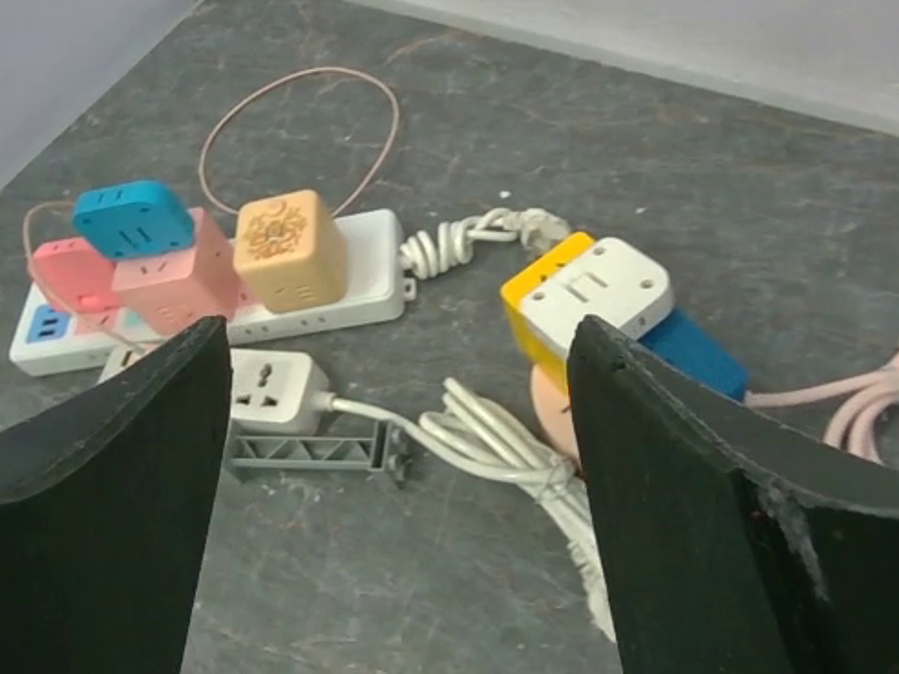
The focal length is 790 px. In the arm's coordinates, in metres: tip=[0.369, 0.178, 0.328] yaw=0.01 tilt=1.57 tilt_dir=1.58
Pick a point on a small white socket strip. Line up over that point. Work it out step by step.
Small white socket strip: pixel (607, 284)
Going straight down, the gripper lands at: (573, 670)
Gap right in the picture ≈ 0.047 m
Gap up in the picture ≈ 0.148 m
Picture right, in the arm's axes = (cos(yaw), sin(yaw)) = (cos(0.01), sin(0.01)) = (1.000, 0.010)
Picture up, in the arm's axes = (-sin(yaw), cos(yaw)) = (-0.010, 1.000)
Move = gap right * picture right + gap up * picture up = 0.047 * (1.000, 0.010) + 0.148 * (-0.010, 1.000) = (0.046, 0.148) m
Target = tip + move = (0.369, 0.178) + (0.046, 0.148) = (0.415, 0.326) m
Distance to move = sqrt(0.046^2 + 0.148^2) = 0.155 m
Lined up already (within 0.02 m)? 0.155 >= 0.02, so no
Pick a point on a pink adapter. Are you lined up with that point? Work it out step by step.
Pink adapter: pixel (176, 285)
Going straight down, the gripper lands at: (573, 670)
Gap right in the picture ≈ -0.214 m
Gap up in the picture ≈ 0.217 m
Picture right, in the arm's axes = (cos(yaw), sin(yaw)) = (cos(0.01), sin(0.01)) = (1.000, 0.010)
Picture up, in the arm's axes = (-sin(yaw), cos(yaw)) = (-0.010, 1.000)
Move = gap right * picture right + gap up * picture up = -0.214 * (1.000, 0.010) + 0.217 * (-0.010, 1.000) = (-0.216, 0.215) m
Target = tip + move = (0.369, 0.178) + (-0.216, 0.215) = (0.153, 0.393) m
Distance to move = sqrt((-0.216)^2 + 0.215^2) = 0.305 m
Lined up (within 0.02 m)? 0.305 >= 0.02, so no
